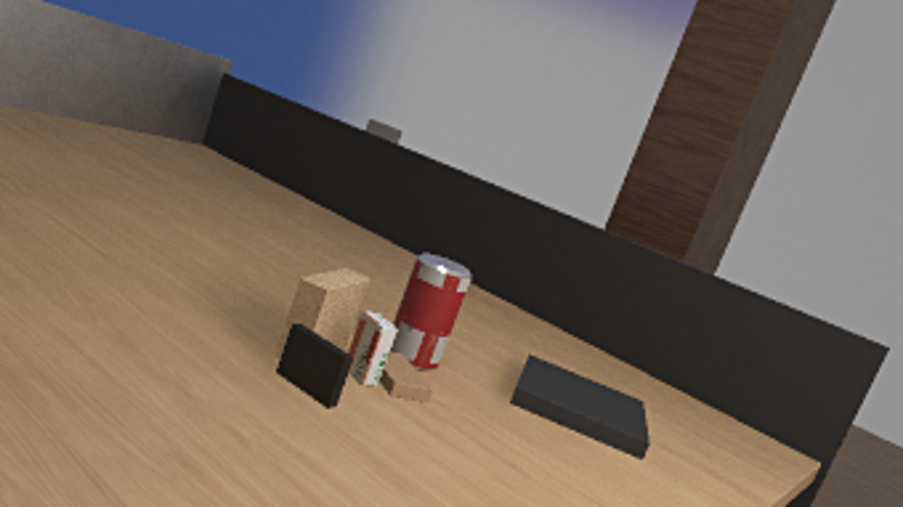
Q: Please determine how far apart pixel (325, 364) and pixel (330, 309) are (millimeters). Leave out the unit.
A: 87
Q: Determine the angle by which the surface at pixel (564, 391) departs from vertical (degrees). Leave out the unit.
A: 89
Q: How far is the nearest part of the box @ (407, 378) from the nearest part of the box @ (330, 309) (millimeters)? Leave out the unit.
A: 25
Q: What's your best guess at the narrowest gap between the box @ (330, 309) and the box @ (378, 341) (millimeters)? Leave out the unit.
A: 22
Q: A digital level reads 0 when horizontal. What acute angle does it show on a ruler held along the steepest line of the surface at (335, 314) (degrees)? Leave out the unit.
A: 90
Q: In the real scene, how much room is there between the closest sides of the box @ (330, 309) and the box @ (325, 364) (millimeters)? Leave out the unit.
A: 21
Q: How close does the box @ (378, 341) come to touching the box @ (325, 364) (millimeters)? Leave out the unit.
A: 70
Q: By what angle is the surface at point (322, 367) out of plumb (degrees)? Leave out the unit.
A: 0
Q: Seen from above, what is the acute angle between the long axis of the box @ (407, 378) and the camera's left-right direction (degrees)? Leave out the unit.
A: 64
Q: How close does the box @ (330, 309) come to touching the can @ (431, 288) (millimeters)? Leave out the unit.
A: 52
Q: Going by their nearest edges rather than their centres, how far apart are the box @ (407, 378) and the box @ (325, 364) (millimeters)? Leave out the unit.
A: 85
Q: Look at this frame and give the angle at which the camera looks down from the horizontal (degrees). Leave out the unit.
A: 10
